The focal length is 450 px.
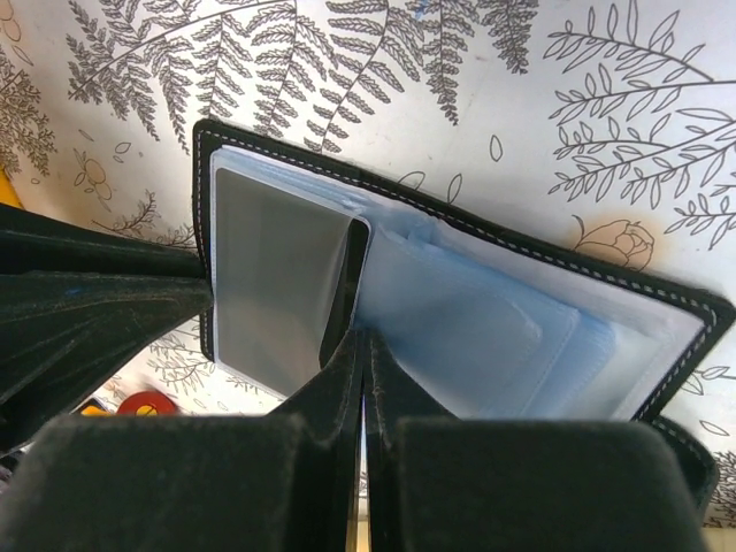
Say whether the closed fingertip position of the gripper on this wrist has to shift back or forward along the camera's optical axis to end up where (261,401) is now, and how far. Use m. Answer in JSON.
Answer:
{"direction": "forward", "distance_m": 0.056}

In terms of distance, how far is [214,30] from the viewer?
12.8cm

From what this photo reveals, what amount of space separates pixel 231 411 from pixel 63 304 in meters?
0.11

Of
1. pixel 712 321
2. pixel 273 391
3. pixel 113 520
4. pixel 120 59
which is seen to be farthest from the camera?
pixel 273 391

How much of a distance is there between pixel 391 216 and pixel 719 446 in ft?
0.38

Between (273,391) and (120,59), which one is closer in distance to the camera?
(120,59)

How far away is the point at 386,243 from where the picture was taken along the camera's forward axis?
0.441 ft

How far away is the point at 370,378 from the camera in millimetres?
101

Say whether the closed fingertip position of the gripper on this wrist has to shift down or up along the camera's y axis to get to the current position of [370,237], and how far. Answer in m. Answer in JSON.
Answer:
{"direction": "up", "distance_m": 0.033}

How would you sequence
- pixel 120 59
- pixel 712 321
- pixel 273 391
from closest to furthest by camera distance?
pixel 712 321, pixel 120 59, pixel 273 391

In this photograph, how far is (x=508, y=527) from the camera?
2.9 centimetres

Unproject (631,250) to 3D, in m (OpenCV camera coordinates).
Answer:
(0.066, -0.008, 0.112)

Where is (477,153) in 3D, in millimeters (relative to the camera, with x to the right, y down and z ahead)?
(28, -33, 116)

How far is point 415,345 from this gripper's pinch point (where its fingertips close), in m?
0.02

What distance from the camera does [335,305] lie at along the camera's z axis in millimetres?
153

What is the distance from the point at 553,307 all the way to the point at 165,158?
0.14m

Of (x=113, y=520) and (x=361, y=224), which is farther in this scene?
(x=361, y=224)

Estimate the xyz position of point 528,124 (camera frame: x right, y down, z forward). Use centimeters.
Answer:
(3.8, -3.7, 10.8)

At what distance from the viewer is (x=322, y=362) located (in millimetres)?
168

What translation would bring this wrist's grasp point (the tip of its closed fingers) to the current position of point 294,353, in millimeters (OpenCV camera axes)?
(-27, 8, 25)

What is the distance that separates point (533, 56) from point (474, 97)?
0.01m

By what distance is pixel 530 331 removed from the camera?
0.13 meters

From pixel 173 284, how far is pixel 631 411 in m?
0.15

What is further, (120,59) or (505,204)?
(120,59)

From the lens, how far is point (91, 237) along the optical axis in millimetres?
143

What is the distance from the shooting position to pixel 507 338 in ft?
0.43

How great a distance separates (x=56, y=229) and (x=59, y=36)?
69 mm
